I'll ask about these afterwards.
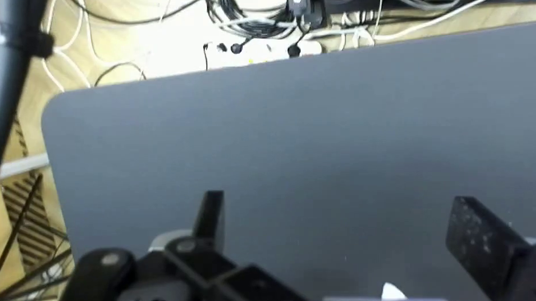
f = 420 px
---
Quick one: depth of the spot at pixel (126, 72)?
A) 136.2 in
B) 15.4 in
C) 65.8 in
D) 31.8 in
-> C)
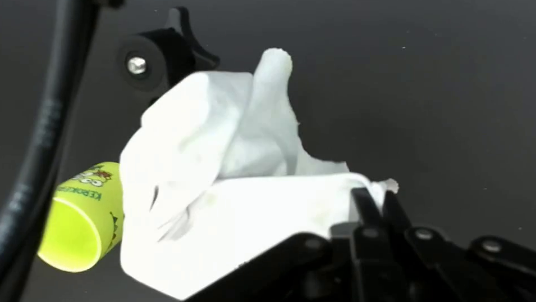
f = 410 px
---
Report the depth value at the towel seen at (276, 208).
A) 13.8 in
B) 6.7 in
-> B)
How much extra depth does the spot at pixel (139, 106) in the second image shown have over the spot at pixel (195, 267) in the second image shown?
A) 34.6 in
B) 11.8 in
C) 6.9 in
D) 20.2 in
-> B)
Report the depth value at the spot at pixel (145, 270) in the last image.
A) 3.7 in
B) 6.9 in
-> B)
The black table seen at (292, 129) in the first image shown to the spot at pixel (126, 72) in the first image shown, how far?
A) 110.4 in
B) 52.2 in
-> B)
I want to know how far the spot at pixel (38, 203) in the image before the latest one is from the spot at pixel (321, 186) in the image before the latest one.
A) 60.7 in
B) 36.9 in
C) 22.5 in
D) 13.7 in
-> A)
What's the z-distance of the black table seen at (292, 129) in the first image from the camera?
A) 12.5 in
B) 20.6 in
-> B)
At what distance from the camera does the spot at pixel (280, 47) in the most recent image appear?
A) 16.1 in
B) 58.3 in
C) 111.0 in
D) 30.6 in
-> A)
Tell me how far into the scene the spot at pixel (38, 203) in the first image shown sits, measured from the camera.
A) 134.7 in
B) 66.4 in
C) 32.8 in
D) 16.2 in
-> B)
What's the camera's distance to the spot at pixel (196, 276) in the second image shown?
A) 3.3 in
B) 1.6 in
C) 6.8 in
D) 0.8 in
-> C)
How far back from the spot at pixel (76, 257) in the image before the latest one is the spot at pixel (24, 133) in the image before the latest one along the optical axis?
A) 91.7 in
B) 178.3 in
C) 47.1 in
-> C)
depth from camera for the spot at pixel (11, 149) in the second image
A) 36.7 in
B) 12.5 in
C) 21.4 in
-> C)
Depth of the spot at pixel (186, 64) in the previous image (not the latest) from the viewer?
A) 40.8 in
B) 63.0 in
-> B)
